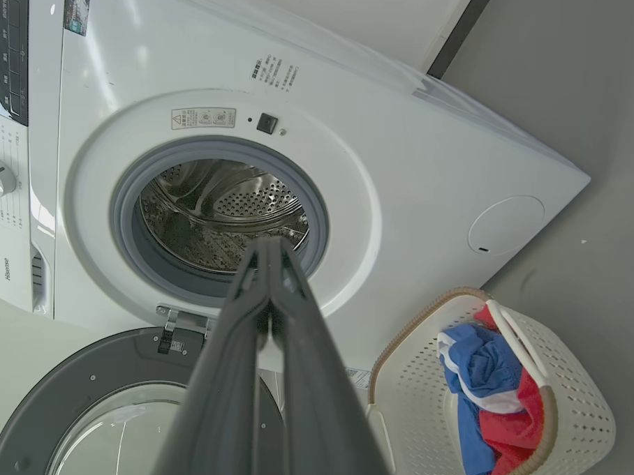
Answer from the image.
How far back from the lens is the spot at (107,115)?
378 mm
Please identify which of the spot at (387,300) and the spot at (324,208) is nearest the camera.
The spot at (324,208)
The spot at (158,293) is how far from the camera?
611 mm
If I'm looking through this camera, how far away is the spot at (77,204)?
461 mm
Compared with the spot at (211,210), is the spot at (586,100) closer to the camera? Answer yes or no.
Yes
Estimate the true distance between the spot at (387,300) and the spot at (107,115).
526 mm
